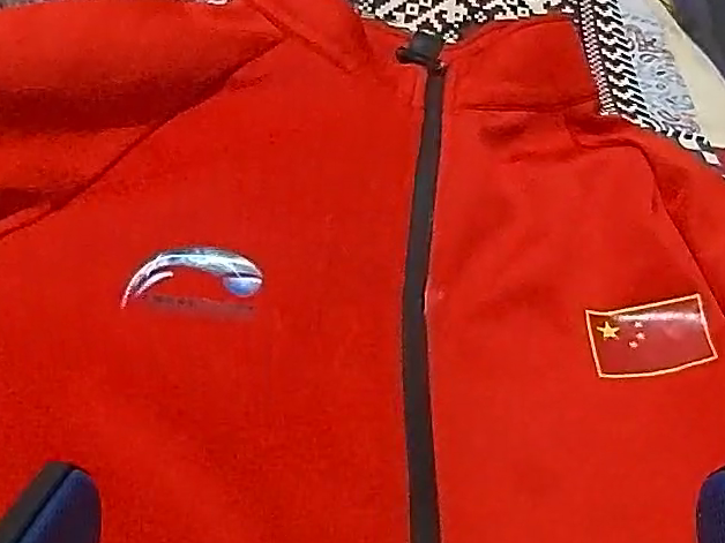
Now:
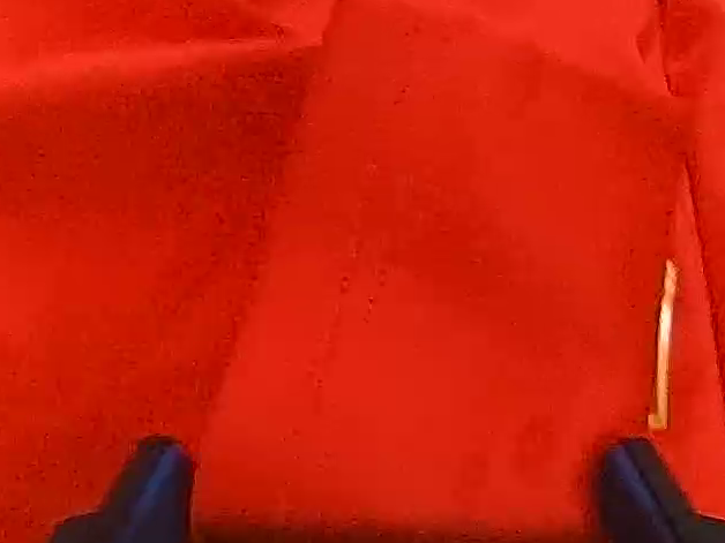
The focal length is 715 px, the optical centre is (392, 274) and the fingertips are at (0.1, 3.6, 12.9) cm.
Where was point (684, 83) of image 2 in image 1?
[677, 218]
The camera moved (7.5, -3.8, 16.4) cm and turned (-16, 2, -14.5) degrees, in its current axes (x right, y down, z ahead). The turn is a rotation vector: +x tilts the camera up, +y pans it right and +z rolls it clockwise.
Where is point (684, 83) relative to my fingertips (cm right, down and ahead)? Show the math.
Match in image 1: (677, 218)
Lens distortion: too large to triangulate
Depth by eye: about 17.1 cm
Right of the camera: about 7.6 cm
Down from the camera: about -5.0 cm
Offset = (right, down, depth) - fingertips = (7.6, -5.0, 17.1) - (0.1, 3.6, 12.9) = (7.5, -8.6, 4.2) cm
Between the fingers? no
